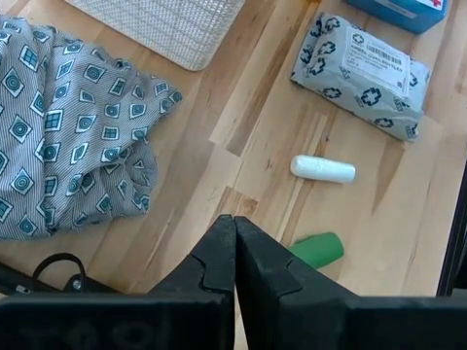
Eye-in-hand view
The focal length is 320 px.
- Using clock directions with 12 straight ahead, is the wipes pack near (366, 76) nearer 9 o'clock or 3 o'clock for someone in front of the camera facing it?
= 9 o'clock
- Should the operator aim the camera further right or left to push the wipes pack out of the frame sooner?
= left
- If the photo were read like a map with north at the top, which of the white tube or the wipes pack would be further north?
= the wipes pack
